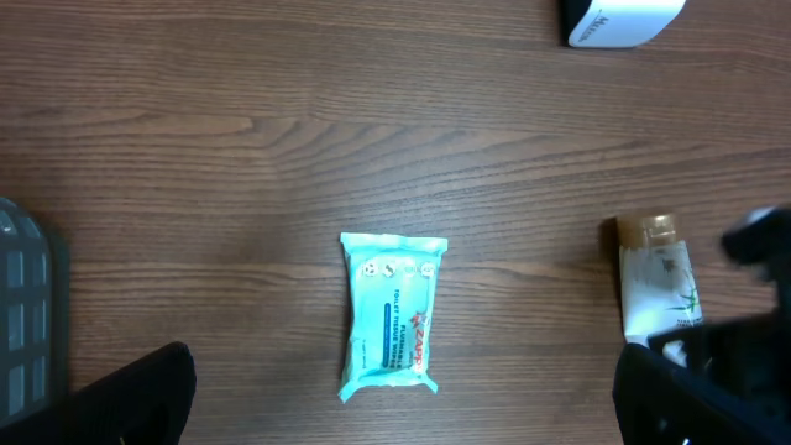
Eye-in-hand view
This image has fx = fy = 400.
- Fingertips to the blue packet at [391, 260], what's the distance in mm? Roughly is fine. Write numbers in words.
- Two hundred twenty-four millimetres
